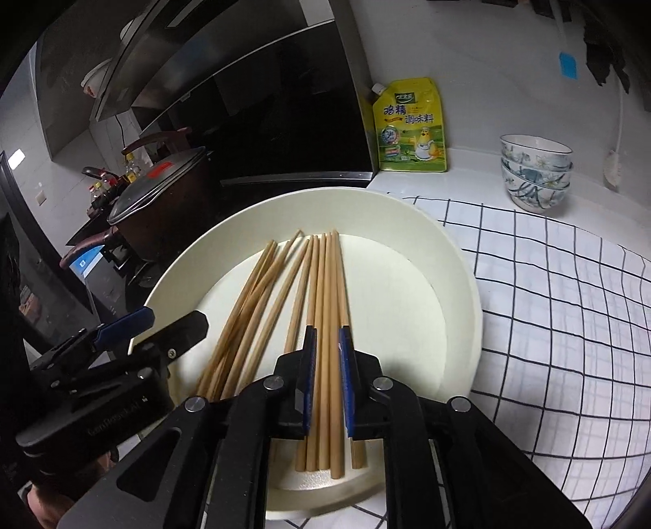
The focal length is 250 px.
[request] Does pixel (157, 208) appear deeper in the image than the large cream dish seen at (463, 281)? Not visible? Then just say 'null'.
[reply] Yes.
[request] Locate the white countertop with one point. Not visible? Then just say 'null'.
[reply] (468, 174)
[request] Checking: how far is pixel (152, 284) from my camera right now? Reply in plain English.
[reply] Somewhere near 11.7 in.
[request] Any yellow seasoning pouch in view?
[reply] Yes.
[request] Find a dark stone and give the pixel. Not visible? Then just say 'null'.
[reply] null
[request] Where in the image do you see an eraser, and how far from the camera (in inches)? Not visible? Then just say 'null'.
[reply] null
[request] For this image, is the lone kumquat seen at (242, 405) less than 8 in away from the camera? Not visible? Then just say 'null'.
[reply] null
